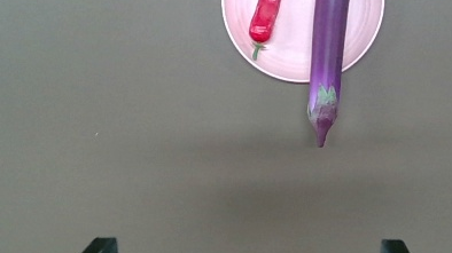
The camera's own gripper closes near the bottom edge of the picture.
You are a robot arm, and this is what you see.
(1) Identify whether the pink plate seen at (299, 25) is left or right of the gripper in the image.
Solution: right
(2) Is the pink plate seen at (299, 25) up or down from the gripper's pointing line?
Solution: up
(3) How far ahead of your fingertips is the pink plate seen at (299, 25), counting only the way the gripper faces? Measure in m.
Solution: 0.409m
